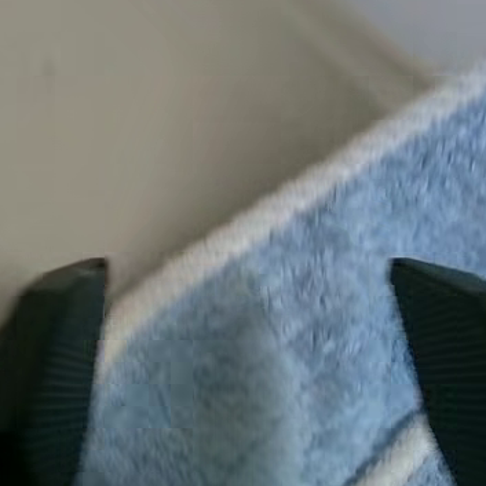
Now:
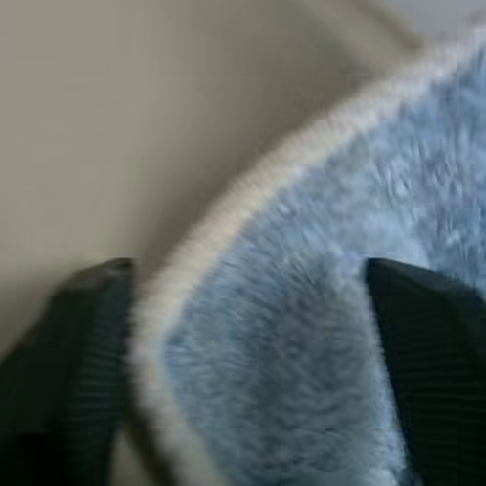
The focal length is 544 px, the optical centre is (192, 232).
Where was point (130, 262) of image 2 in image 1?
on the gripper
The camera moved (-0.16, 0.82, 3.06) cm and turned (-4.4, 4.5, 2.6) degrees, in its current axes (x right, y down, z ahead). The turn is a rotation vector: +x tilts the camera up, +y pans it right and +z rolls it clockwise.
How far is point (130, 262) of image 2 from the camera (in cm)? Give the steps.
In image 1: it moves with the camera, so can't triangulate
Depth by eye ~ 9.9 cm
